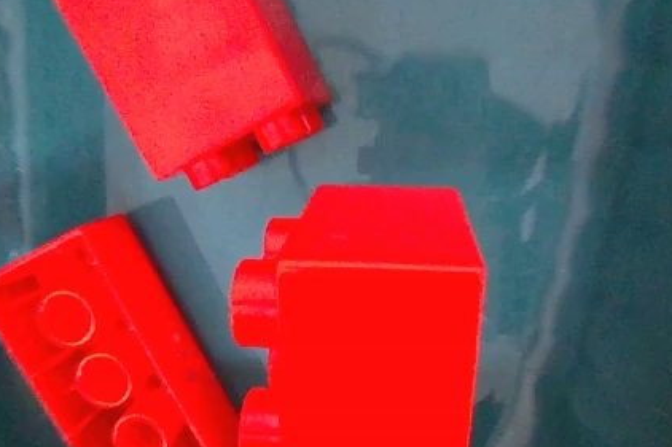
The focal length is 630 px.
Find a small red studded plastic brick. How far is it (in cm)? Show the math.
Location: (82, 312)
Opposite edges: (46, 408), (189, 326)
Apparent span = sqrt((189 - 46)^2 + (408 - 326)^2) = 165 px
Real span: about 3.6 cm
Distance = focal length * real span / apparent span = 630 * 3.6 / 165 = 13.7 cm
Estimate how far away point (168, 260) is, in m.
0.15
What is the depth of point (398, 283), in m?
0.05
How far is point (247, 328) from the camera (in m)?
0.06
